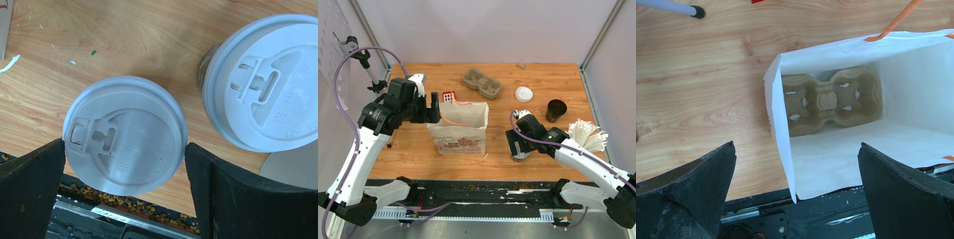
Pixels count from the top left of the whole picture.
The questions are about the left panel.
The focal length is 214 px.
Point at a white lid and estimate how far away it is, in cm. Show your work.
Position in the image: (126, 134)
Edge pixels: (62, 135), (186, 135)
Size in the image = 186 - 62 = 124 px
Physical size ≈ 8.5 cm
Depth = focal length * physical size / size in the image = 214 * 8.5 / 124 = 14.7 cm
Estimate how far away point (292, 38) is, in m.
0.12
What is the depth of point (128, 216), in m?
0.29
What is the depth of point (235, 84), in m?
0.13
